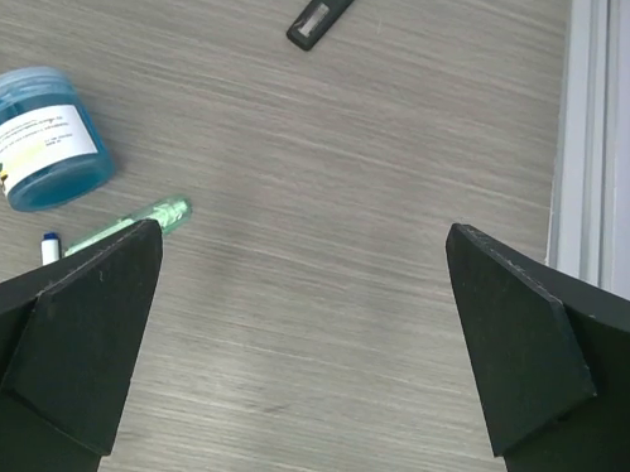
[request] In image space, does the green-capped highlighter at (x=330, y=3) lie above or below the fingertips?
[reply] In the frame, the green-capped highlighter at (x=330, y=3) is above the fingertips.
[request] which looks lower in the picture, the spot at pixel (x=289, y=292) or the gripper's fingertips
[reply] The spot at pixel (x=289, y=292) is lower in the picture.
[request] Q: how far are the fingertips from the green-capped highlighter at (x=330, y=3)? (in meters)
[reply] Around 0.302m, I'd say.
